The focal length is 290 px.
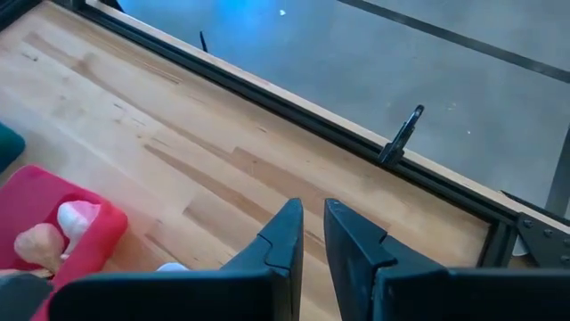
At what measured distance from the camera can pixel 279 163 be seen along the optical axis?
0.388m

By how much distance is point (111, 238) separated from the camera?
0.340 m

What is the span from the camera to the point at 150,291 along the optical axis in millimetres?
34

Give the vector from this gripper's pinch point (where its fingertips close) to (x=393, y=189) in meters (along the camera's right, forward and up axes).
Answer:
(0.118, 0.255, -0.017)

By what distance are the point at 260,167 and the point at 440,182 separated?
227 mm

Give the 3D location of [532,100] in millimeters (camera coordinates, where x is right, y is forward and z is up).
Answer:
(1189, 1412, 300)

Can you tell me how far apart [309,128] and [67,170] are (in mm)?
344

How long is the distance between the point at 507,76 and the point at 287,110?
1592 millimetres

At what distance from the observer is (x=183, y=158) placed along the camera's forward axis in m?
0.399

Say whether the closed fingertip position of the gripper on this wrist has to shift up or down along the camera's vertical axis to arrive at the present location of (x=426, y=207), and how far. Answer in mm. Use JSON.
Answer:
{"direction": "down", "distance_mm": 38}

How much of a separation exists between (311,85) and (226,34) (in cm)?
62.6

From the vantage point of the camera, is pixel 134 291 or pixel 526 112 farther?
pixel 526 112

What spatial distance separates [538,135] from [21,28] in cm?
183.7

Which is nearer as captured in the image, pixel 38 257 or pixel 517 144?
pixel 38 257

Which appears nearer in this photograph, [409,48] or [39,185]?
[39,185]

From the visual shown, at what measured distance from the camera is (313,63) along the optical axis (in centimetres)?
156.2

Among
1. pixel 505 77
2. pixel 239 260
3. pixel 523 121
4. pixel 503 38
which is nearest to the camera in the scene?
pixel 239 260

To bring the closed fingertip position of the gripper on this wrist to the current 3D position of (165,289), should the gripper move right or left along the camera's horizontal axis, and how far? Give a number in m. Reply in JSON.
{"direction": "left", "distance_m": 0.026}

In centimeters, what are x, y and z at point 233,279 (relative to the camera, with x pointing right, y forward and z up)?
(-0.7, 3.4, -1.4)

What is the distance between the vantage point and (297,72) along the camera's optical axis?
1.542 m

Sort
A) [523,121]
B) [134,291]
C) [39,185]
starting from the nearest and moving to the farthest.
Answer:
1. [134,291]
2. [39,185]
3. [523,121]

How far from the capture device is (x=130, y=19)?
50.3 cm

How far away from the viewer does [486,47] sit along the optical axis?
61.29 inches

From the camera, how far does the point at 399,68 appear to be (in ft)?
4.996

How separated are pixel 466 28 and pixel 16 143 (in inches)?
77.64

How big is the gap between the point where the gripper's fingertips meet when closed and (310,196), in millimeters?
260

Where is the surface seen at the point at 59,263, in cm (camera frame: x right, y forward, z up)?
(-27.0, 33.2, -11.9)
